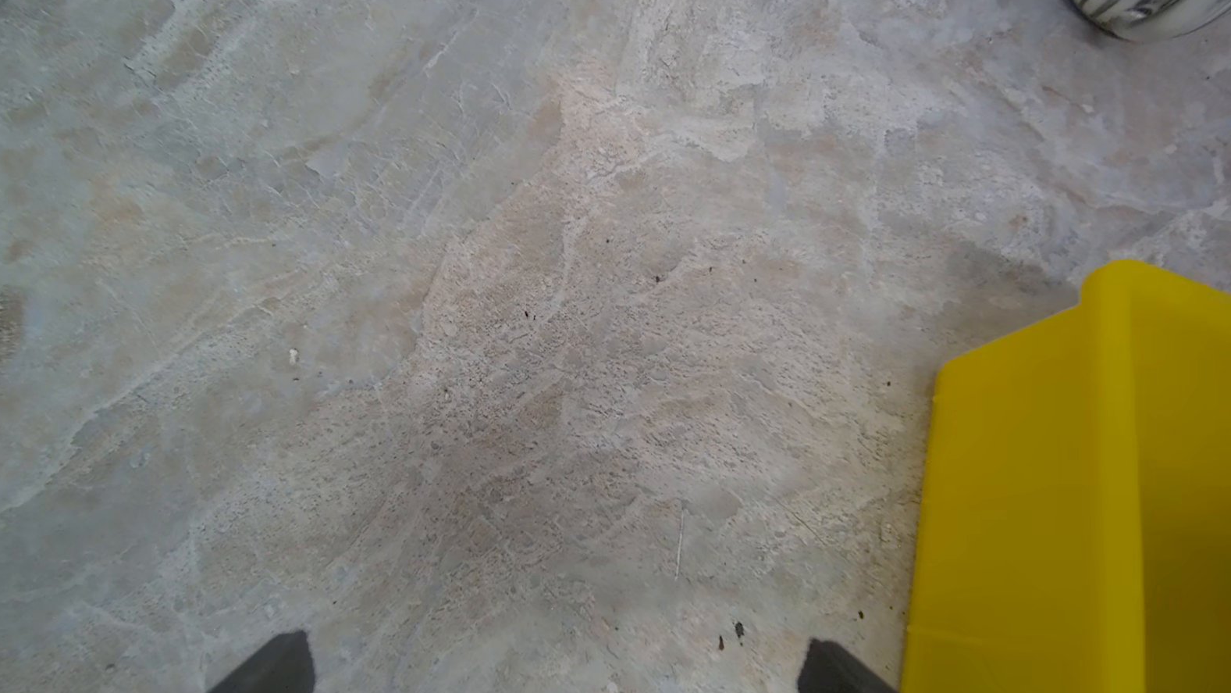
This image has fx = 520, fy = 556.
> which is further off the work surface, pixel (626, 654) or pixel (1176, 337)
Pixel (1176, 337)
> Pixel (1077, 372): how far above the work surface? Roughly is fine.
58 millimetres
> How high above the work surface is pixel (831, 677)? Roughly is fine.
98 millimetres
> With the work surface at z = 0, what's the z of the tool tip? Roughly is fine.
86 millimetres
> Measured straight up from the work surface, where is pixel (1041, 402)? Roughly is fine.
48 millimetres
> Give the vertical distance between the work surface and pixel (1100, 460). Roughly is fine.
63 millimetres
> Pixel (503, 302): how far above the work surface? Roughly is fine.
0 millimetres
